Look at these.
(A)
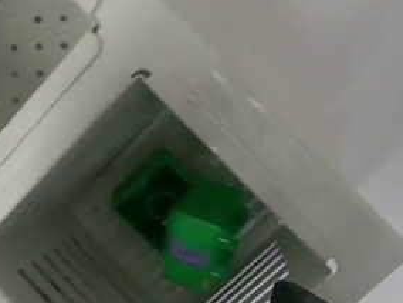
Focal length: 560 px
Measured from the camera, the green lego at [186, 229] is 22.2 cm away.
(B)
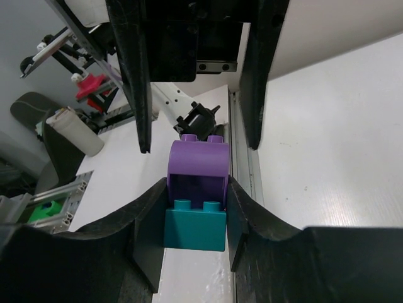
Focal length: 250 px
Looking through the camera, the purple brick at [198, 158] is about 13.0 cm away.
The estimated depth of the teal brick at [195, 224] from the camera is 12.6 cm.
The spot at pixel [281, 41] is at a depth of 71.1 cm.
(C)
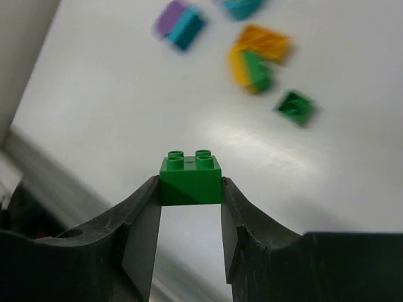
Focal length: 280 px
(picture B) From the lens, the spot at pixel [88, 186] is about 80.8 cm away.
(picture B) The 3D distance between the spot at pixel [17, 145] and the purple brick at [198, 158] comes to 301.9 cm.
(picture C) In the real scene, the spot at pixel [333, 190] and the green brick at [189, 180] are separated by 21.9 cm, point to point.
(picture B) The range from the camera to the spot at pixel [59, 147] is 158.2 cm.
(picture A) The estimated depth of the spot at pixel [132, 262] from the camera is 26.0 cm.
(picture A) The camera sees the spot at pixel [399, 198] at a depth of 27.7 cm.
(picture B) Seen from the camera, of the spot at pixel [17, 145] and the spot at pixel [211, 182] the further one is the spot at pixel [17, 145].
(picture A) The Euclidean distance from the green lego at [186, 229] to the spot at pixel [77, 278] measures 4.7 cm.
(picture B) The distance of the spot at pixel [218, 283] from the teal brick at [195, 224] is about 35.3 cm.
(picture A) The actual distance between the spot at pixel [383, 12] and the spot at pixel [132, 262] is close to 16.3 cm.
